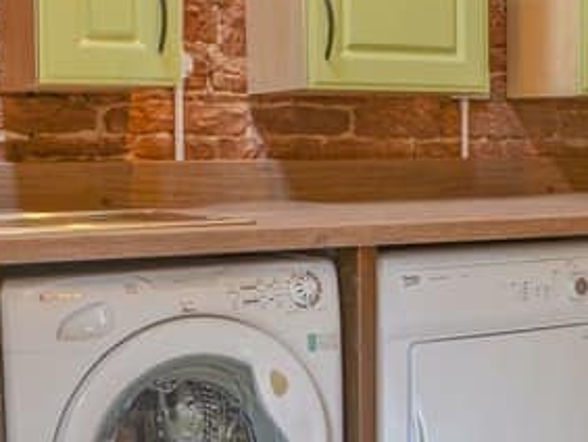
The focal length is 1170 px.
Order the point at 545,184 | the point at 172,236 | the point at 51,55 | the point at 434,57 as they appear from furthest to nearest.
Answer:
the point at 545,184 > the point at 434,57 > the point at 51,55 > the point at 172,236

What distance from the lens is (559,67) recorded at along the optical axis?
3181 mm

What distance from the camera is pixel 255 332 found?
7.05ft

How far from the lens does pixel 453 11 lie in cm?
290

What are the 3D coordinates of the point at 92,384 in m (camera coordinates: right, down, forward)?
(-0.34, 0.28, 2.01)

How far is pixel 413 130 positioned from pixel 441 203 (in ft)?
1.37

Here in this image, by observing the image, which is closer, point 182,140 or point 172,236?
point 172,236

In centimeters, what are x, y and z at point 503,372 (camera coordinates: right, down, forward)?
(43, 31, 241)

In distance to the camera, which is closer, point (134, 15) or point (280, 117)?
point (134, 15)

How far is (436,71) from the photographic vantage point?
2.89 m

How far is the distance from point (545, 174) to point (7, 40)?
1.65m

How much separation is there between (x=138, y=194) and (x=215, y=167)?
217 mm

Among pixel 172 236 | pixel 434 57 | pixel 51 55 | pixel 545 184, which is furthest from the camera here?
pixel 545 184

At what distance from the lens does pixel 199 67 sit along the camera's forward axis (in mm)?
2937

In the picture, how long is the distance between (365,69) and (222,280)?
86cm

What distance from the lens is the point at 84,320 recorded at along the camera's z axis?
201cm

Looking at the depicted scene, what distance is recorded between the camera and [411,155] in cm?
327

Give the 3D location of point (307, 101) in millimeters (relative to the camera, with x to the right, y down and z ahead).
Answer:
(36, -318, 3105)

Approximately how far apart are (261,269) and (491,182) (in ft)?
4.51

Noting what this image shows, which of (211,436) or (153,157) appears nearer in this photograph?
(211,436)

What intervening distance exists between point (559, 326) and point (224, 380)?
76cm

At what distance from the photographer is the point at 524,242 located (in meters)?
2.47

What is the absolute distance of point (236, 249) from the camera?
6.92 feet
